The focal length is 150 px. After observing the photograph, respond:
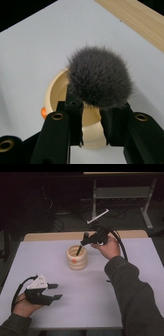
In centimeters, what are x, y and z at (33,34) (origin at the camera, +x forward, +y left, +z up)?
(39.1, 12.9, 12.7)

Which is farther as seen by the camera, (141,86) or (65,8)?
(65,8)

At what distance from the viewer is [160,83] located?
263 millimetres

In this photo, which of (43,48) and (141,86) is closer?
(141,86)

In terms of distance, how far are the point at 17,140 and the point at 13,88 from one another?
0.943 ft

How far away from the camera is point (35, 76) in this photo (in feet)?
1.06

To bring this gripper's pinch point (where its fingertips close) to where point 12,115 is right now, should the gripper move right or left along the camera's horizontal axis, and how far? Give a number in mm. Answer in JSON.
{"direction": "left", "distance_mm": 141}

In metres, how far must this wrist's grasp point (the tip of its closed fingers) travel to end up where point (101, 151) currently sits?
0.15

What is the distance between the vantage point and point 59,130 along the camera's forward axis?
0.205ft

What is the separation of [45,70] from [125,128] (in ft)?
0.89

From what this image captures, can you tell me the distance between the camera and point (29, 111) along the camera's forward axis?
28.3 centimetres

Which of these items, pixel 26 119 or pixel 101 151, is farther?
pixel 26 119

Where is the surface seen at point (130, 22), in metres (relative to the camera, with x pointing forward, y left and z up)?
(0.378, -0.123, 0.151)

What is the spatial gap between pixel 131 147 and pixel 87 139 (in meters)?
0.09

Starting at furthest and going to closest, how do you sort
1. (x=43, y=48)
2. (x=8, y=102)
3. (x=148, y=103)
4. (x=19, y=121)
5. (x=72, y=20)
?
(x=72, y=20) → (x=43, y=48) → (x=8, y=102) → (x=19, y=121) → (x=148, y=103)

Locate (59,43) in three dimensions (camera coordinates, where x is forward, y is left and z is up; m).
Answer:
(0.357, 0.054, 0.093)

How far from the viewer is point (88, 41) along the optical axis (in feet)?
1.12

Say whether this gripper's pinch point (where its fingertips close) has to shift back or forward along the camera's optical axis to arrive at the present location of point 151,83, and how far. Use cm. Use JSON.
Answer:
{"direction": "forward", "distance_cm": 15.3}

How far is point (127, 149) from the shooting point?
73 mm

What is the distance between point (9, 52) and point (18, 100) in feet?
0.48

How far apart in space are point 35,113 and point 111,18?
11.07 inches

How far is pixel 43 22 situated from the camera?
0.41m

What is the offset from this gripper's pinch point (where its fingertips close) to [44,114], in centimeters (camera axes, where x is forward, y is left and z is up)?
(6.2, 4.8, -3.2)

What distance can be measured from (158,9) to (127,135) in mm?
1437

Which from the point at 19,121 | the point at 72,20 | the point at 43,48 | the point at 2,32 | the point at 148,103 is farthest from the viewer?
the point at 2,32

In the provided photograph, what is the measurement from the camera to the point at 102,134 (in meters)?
0.15

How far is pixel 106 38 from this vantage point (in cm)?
33.7
